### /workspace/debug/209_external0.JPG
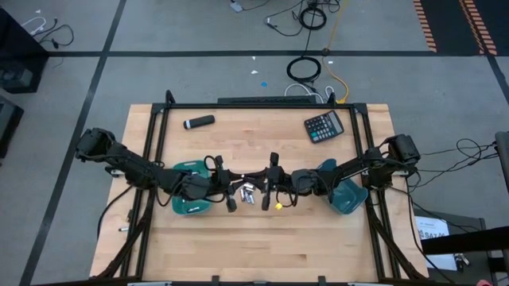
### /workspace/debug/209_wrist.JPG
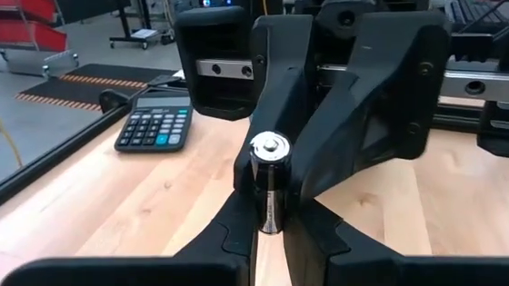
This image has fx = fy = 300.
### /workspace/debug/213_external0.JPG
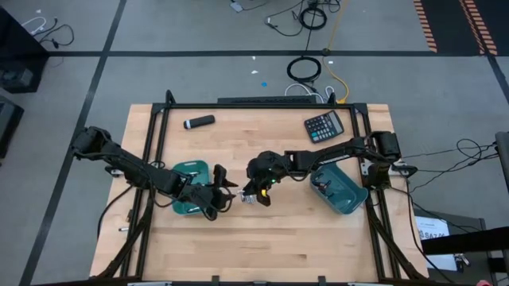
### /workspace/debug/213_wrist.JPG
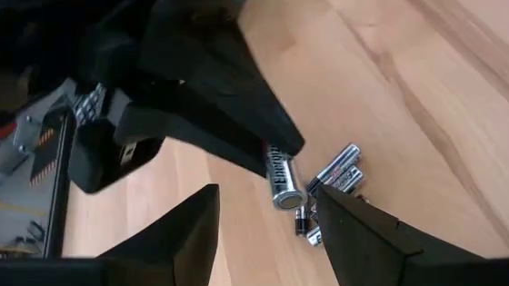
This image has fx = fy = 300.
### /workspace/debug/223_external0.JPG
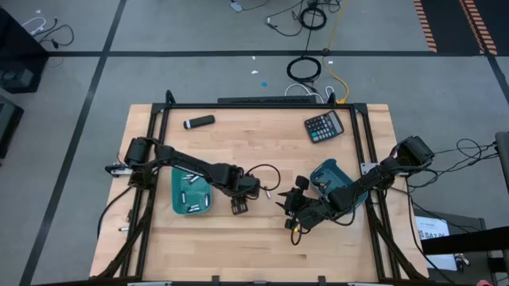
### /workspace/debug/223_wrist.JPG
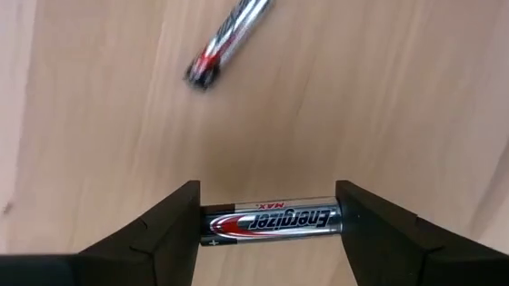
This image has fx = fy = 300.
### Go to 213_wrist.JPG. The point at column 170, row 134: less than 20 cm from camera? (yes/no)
yes

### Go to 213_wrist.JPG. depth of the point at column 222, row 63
approximately 12.2 cm

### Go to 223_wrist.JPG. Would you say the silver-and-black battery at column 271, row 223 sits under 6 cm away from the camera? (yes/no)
no

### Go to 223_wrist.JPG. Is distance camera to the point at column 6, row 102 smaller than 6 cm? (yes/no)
no

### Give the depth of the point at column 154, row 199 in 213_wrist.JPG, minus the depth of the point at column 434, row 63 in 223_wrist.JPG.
24.3 cm

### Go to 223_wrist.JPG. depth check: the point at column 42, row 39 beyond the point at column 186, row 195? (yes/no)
yes

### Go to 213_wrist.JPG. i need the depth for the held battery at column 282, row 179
approximately 12.1 cm

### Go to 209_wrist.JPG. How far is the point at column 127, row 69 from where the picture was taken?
approximately 342.7 cm

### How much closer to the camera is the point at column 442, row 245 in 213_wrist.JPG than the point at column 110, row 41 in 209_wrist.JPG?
408.5 cm

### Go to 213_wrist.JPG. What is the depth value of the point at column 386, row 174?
approximately 21.0 cm

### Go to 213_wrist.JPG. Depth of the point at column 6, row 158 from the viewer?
approximately 328.7 cm

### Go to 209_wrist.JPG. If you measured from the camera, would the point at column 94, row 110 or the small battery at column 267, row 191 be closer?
the small battery at column 267, row 191

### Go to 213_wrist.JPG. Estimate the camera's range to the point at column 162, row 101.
approximately 14.0 cm

